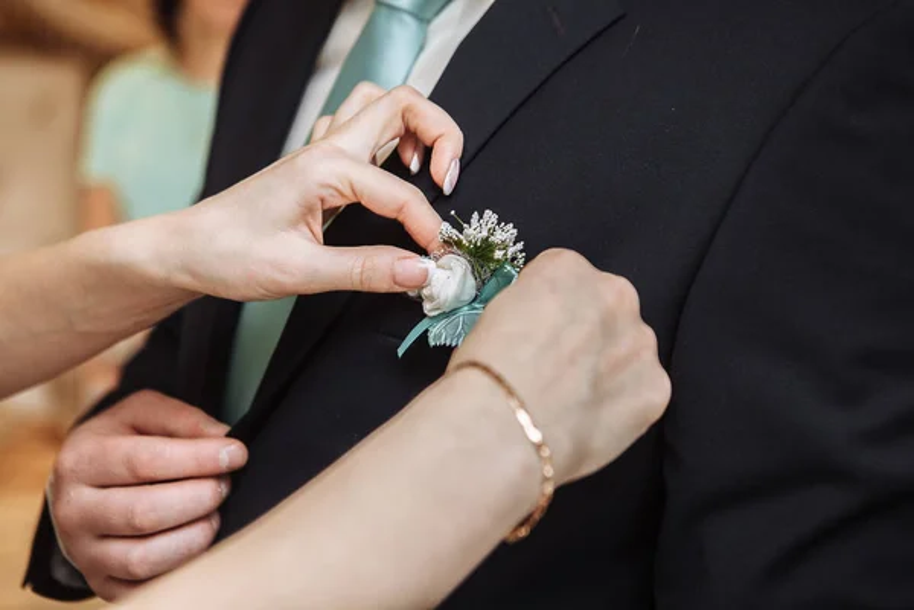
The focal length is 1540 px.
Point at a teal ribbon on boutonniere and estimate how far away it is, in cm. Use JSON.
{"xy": [460, 316], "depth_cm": 61.9}
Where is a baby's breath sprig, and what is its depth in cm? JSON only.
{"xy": [485, 243], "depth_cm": 62.5}
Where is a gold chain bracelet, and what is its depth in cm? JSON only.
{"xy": [532, 438], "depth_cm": 56.1}
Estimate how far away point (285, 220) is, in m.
0.636
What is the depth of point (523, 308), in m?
0.585
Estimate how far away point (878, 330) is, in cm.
58.6
